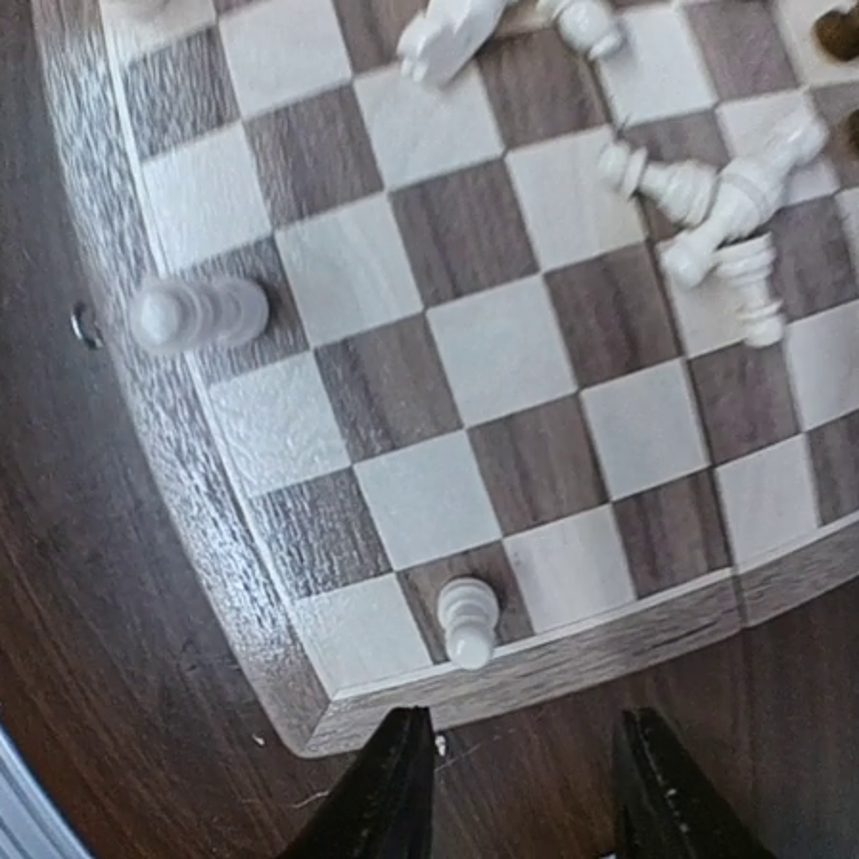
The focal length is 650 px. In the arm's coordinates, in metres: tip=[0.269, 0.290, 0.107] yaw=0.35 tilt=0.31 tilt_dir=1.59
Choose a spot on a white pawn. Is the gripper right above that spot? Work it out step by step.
White pawn: pixel (468, 618)
Where the gripper would land: (491, 569)
Gap right in the picture ≈ -0.007 m
Gap up in the picture ≈ -0.006 m
Picture right, in the arm's axes = (cos(yaw), sin(yaw)) = (cos(0.35), sin(0.35)) = (0.939, 0.343)
Picture up, in the arm's axes = (-sin(yaw), cos(yaw)) = (-0.343, 0.939)
Move = gap right * picture right + gap up * picture up = -0.007 * (0.939, 0.343) + (-0.006) * (-0.343, 0.939) = (-0.005, -0.008) m
New position = tip + move = (0.269, 0.290) + (-0.005, -0.008) = (0.264, 0.282) m
Distance to move = sqrt((-0.005)^2 + (-0.008)^2) = 0.009 m
Lined up (within 0.02 m)? 0.009 < 0.02, so yes
